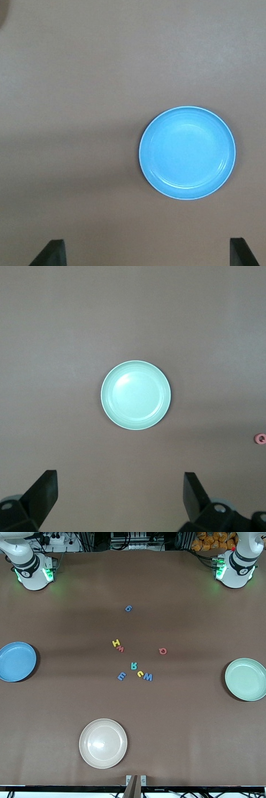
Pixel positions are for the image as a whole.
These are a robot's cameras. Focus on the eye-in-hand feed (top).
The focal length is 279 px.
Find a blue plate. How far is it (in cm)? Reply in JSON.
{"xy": [187, 154], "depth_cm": 58.9}
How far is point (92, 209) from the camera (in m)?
0.62
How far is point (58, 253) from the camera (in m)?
0.14
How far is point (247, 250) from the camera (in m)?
0.13
